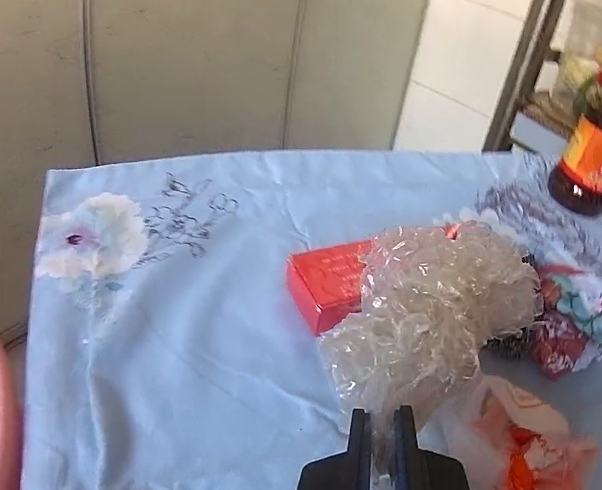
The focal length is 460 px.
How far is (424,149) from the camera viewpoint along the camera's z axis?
3.759 ft

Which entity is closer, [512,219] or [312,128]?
[512,219]

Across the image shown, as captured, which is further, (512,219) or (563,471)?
(512,219)

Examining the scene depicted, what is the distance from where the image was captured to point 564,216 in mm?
369

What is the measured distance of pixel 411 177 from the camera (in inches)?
14.46

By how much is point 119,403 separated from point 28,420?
0.156ft

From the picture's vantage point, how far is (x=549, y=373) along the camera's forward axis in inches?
8.63

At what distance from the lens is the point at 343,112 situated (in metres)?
1.023

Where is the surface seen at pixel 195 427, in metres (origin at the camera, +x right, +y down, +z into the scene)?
(-0.050, 0.080, 0.190)

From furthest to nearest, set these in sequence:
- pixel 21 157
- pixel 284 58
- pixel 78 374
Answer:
pixel 284 58 → pixel 21 157 → pixel 78 374

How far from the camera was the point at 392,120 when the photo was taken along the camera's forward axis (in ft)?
3.784

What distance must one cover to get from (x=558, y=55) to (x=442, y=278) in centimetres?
50.9

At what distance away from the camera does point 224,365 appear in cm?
21.9

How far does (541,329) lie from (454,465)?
169 mm

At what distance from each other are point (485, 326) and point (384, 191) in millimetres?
220

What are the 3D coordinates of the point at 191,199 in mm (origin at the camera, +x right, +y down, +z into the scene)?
(-78, -33, 317)

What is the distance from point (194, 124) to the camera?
2.592ft

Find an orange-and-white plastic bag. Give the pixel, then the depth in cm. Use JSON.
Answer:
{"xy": [526, 457], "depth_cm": 15.6}
